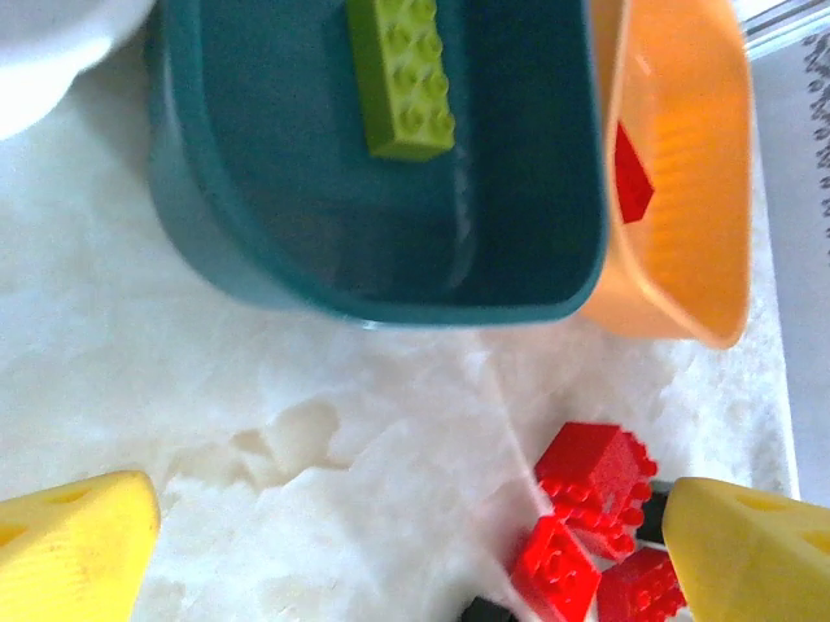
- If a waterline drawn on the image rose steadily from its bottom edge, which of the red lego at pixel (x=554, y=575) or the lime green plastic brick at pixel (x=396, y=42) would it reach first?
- The red lego
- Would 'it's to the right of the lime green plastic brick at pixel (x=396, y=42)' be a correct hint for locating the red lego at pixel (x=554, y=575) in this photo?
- Yes
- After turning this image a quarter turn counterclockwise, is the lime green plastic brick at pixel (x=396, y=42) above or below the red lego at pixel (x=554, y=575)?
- Below
